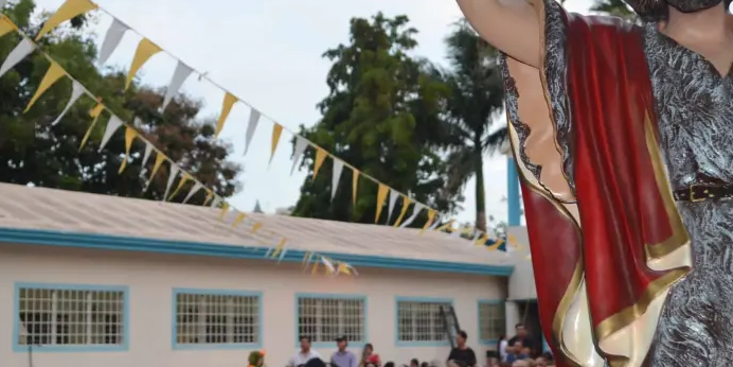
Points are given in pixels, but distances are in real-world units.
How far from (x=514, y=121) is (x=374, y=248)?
18754 millimetres

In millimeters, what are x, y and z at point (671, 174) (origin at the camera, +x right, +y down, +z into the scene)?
(576, -17, 2196)

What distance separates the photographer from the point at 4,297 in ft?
50.2

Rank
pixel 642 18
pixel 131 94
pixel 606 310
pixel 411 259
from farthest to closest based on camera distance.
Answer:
pixel 131 94
pixel 411 259
pixel 642 18
pixel 606 310

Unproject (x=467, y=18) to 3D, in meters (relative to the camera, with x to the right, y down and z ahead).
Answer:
(0.19, -0.32, 2.24)

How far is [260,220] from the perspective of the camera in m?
20.4

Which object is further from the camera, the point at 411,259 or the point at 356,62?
the point at 356,62

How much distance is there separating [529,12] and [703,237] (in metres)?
0.55

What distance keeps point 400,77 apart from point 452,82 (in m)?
1.49

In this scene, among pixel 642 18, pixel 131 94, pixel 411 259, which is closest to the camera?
pixel 642 18

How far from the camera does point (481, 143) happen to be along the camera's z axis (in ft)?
108

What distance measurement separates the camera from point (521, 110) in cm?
232

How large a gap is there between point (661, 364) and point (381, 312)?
1841 centimetres

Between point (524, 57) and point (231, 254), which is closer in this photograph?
point (524, 57)

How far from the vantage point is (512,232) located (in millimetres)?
23193

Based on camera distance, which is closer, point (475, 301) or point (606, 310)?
point (606, 310)

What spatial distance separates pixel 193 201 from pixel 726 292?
82.8 feet

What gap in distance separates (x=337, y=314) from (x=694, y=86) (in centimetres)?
1773

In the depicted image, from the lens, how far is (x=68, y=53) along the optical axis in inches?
925

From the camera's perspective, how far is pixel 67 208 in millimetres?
17477

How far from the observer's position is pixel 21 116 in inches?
968

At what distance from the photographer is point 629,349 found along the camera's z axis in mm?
2109

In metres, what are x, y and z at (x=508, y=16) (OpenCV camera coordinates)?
(0.28, -0.32, 2.26)
